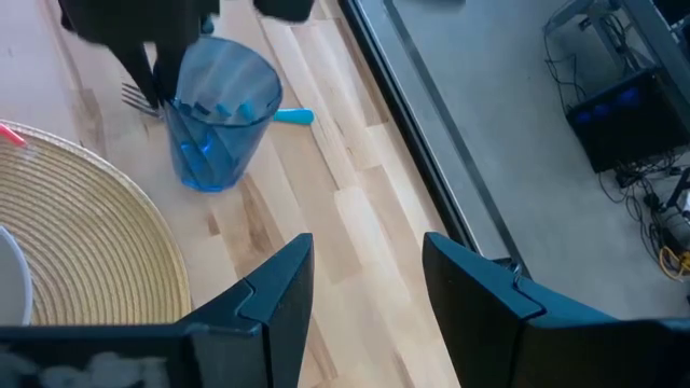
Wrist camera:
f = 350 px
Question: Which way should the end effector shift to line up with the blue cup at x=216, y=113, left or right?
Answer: left

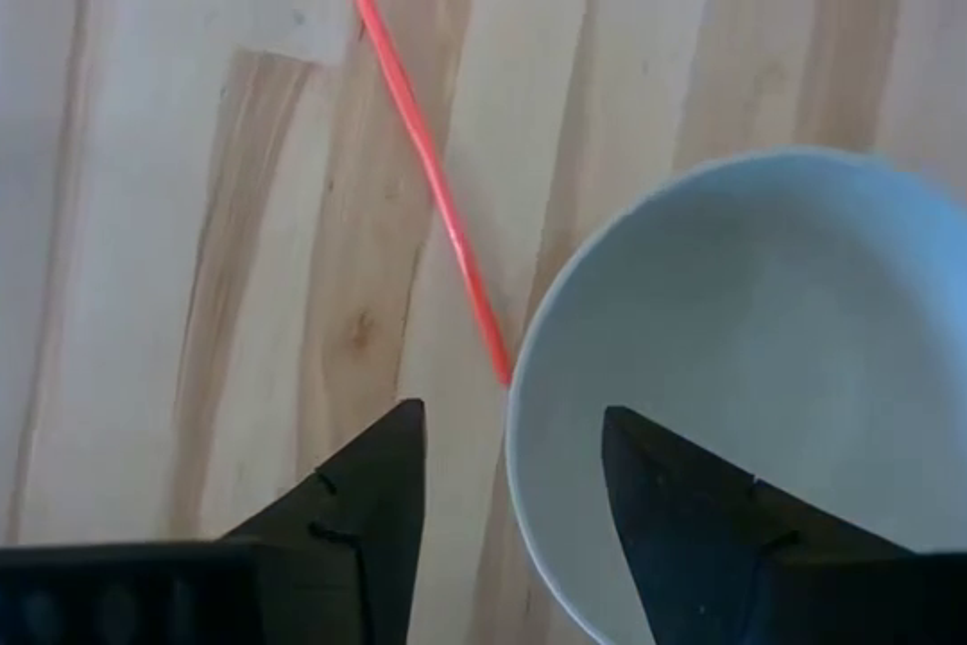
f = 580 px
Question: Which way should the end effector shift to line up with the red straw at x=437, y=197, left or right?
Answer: left

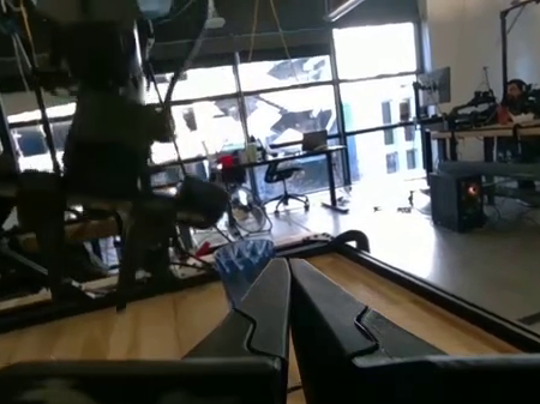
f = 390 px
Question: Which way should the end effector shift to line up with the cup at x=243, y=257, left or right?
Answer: left

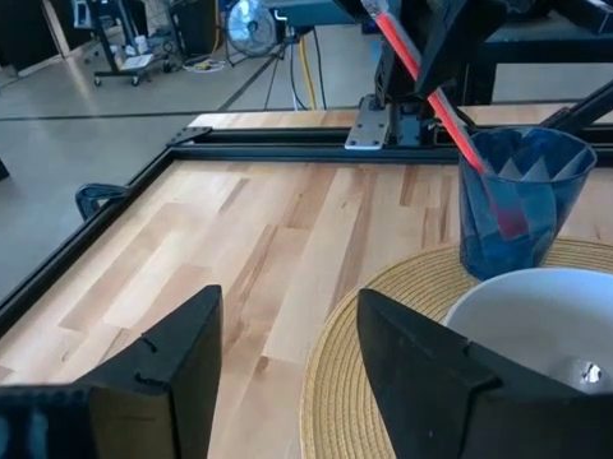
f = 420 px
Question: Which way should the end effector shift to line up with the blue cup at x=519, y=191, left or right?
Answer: right

